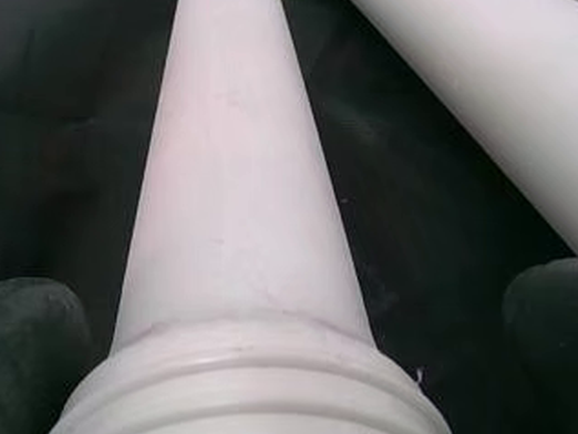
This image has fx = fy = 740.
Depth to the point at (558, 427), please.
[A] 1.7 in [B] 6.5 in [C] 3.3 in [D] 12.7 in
[C] 3.3 in

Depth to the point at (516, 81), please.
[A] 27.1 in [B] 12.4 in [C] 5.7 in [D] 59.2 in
[C] 5.7 in

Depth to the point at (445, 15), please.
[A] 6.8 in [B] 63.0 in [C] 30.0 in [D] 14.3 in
[A] 6.8 in

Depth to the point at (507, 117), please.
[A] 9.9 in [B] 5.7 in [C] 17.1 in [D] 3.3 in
[B] 5.7 in

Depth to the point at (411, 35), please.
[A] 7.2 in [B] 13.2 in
[A] 7.2 in

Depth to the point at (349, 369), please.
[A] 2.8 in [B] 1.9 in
[A] 2.8 in

